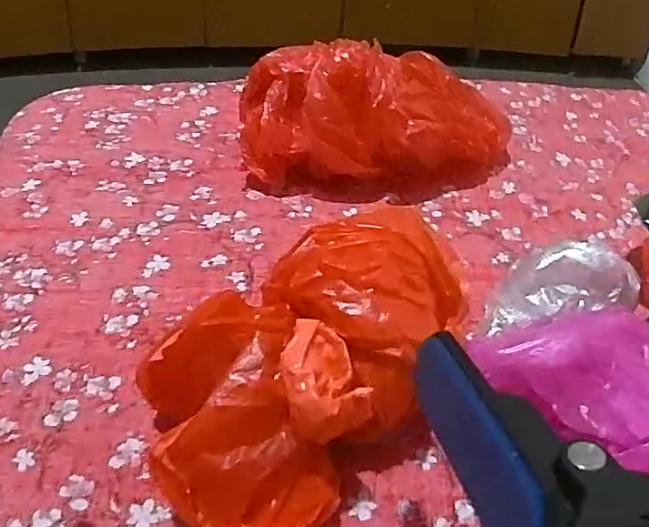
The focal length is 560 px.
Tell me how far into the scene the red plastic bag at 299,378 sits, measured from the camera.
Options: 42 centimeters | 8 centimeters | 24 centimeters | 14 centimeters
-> 14 centimeters
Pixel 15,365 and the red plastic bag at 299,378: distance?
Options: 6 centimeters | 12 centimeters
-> 12 centimeters
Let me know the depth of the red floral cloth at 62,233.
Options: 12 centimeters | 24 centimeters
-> 24 centimeters
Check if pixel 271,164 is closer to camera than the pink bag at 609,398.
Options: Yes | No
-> No
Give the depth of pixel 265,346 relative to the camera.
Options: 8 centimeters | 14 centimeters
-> 14 centimeters
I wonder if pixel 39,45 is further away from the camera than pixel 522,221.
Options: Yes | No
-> Yes
